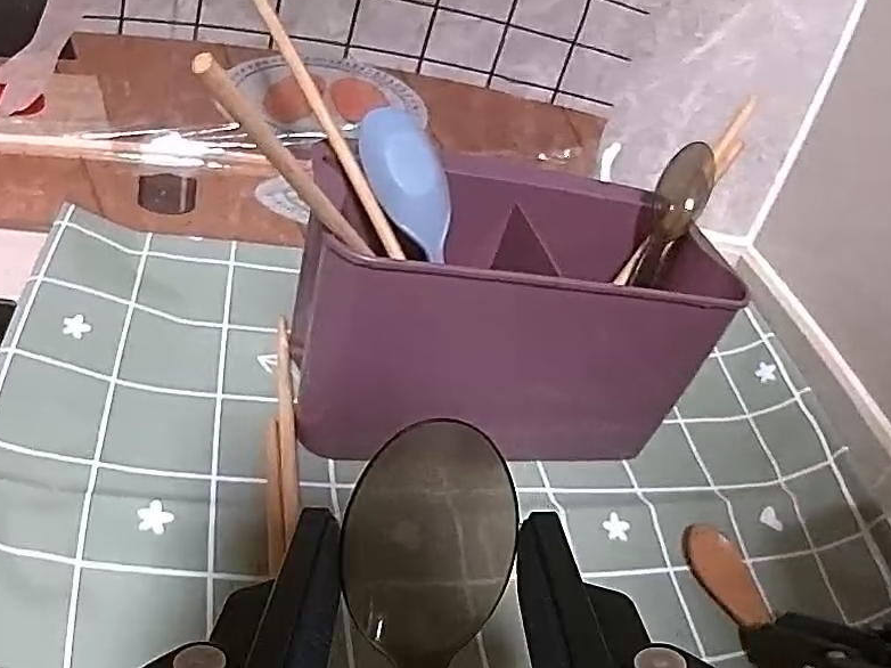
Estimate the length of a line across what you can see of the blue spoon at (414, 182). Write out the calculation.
True size ≈ 3.0 cm
Opposite edges: (377, 199), (442, 170)
Apparent size = √((442 − 377)² + (199 − 170)²) = 71 px
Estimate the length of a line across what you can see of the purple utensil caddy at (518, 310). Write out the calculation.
True size ≈ 13.8 cm
Opposite edges: (518, 458), (520, 162)
Apparent size = √((520 − 518)² + (458 − 162)²) = 296 px
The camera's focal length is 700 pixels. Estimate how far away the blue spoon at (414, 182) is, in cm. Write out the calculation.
Depth = focal length × true size ÷ apparent size = 700 × 3.0 ÷ 71 = 29.6 cm
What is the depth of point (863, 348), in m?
0.37
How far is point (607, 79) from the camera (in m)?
0.38
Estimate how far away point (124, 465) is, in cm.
26.3
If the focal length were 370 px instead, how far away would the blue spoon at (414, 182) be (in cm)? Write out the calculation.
Depth = focal length × true size ÷ apparent size = 370 × 3.0 ÷ 71 = 15.6 cm
